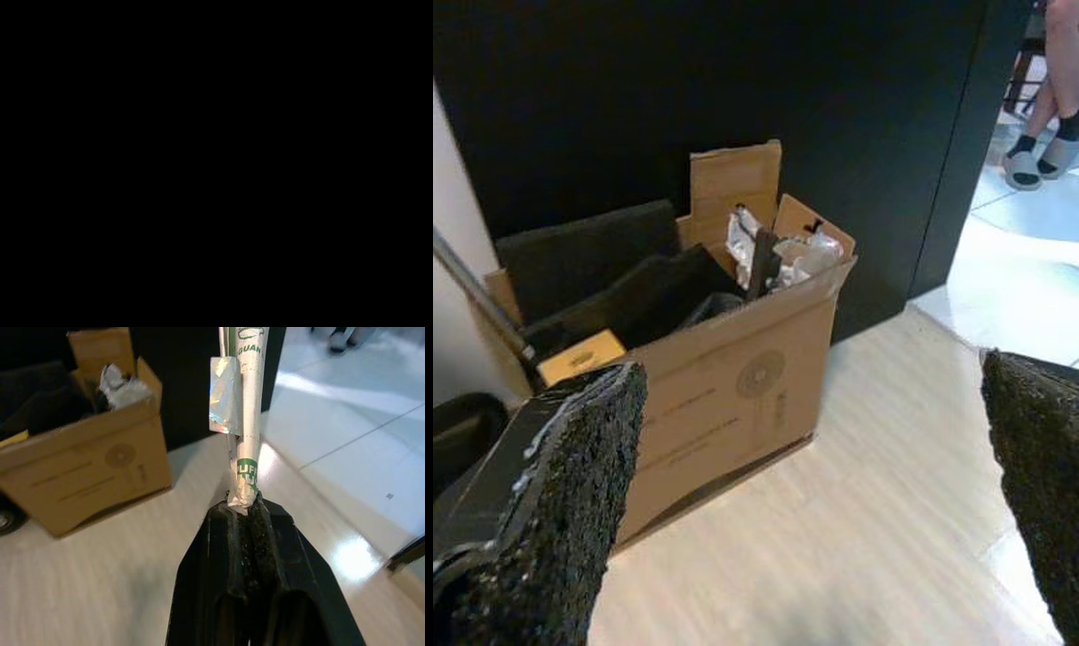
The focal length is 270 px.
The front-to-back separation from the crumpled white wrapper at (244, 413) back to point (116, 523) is 78 cm.
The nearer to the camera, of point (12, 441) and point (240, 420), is point (240, 420).
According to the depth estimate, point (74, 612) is 72 cm from the camera.
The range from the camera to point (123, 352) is 70 cm.
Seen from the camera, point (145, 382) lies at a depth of 72 cm.
